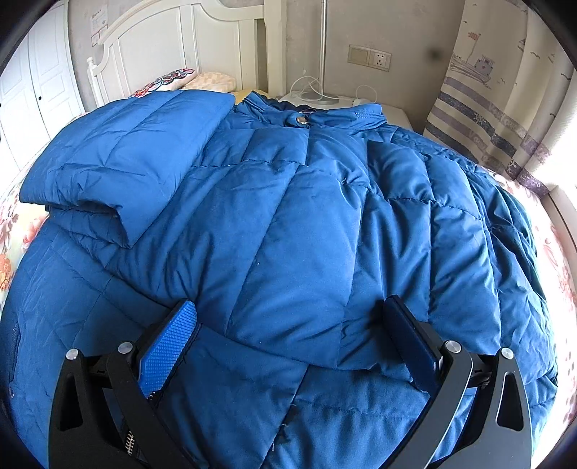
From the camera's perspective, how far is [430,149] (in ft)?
0.64

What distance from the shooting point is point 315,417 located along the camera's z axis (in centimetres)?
7.4

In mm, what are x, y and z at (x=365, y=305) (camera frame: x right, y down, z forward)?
(37, 33, 101)

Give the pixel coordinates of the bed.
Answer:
[555, 252]

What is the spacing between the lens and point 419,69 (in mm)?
578

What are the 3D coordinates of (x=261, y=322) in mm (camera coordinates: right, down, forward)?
(-13, 38, 94)

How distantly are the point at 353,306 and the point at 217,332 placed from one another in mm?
69

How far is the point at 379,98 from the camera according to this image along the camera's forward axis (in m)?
0.74

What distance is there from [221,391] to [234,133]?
0.20 meters

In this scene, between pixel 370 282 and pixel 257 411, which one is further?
pixel 370 282

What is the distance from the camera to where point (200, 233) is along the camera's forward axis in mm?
116

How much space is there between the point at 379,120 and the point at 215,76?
893mm

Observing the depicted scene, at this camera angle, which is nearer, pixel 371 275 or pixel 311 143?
pixel 371 275

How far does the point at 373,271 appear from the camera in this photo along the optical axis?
0.11m

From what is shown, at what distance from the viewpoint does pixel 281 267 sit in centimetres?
10.6

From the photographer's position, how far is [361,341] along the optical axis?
93mm

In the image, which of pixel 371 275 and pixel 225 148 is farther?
pixel 225 148

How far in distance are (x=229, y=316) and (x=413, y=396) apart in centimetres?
9.9
